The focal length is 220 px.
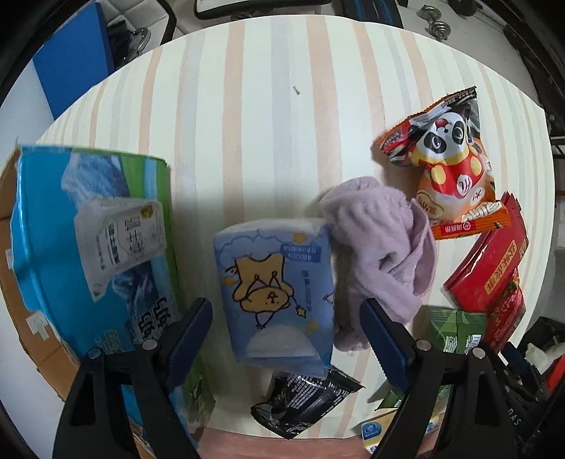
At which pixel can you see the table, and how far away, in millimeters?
(247, 105), 109 millimeters

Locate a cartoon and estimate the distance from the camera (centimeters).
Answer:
[278, 282], 9.7 centimeters

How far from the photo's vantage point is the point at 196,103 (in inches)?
4.33

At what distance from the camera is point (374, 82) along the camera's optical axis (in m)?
0.098

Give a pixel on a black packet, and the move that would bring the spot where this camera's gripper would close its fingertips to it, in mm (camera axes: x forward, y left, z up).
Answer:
[303, 399], offset (12, -16, -96)

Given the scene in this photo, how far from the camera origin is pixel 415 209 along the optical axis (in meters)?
0.097

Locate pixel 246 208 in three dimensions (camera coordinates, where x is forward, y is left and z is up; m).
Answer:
(0.121, 0.021, 0.017)

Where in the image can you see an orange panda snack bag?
[448, 169]

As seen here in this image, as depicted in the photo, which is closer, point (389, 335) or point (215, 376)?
point (389, 335)

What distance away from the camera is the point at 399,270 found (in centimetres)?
9.3

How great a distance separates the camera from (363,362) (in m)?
0.136

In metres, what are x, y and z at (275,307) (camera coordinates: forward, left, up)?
(0.099, 0.004, -0.032)

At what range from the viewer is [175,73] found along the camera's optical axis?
0.105 meters

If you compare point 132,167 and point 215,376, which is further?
point 215,376

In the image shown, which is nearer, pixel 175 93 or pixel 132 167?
pixel 132 167

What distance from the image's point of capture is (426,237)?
0.095m

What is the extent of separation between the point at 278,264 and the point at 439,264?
0.108 meters

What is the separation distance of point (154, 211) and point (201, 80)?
0.296 ft

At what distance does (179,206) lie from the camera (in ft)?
0.408

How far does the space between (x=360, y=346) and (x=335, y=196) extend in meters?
0.085

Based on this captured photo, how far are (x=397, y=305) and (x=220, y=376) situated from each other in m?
0.149

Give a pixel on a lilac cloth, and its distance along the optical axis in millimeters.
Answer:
(381, 243), 89 millimeters
